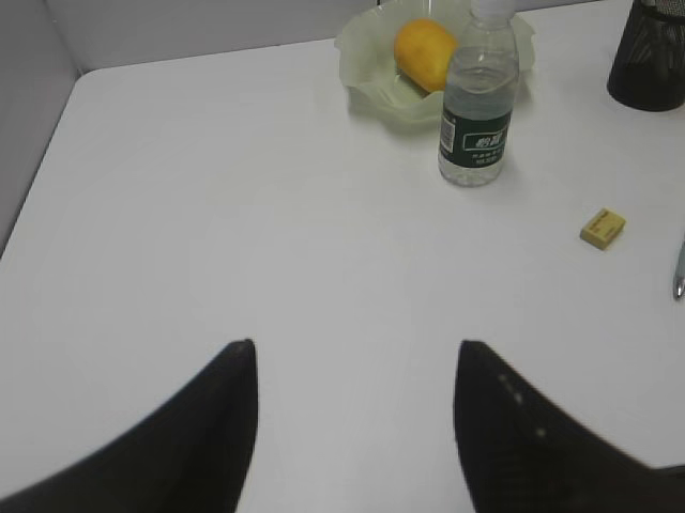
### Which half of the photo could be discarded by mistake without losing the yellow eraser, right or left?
left

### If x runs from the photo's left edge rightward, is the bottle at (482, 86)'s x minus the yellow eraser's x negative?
yes

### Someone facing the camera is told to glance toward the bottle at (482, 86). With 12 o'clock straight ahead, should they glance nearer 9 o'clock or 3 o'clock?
9 o'clock

